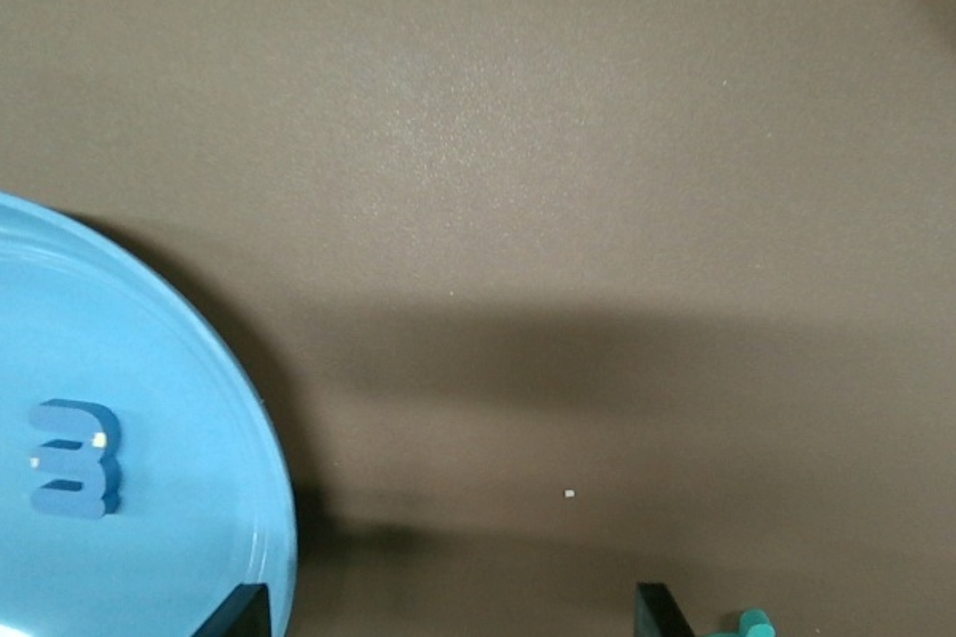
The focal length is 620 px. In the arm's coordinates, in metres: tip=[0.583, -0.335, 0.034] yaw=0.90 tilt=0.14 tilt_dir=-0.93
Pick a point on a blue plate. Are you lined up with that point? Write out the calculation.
Blue plate: pixel (134, 500)
Spot straight below the gripper: (466, 523)
Error right in the image ≈ -0.107 m
Error up in the image ≈ 0.011 m
Image right, in the arm's axes = (cos(yaw), sin(yaw)) = (cos(0.90), sin(0.90)) = (0.622, 0.783)
Image up, in the arm's axes = (-sin(yaw), cos(yaw)) = (-0.783, 0.622)
Move = error right · image right + error up · image up = -0.107 · (0.622, 0.783) + 0.011 · (-0.783, 0.622) = (-0.075, -0.077) m
Target = tip + move = (0.583, -0.335) + (-0.075, -0.077) = (0.508, -0.412) m
Distance to move = √((-0.075)² + (-0.077)²) = 0.107 m
Lined up (within 0.02 m)? 0.107 ≥ 0.02, so no
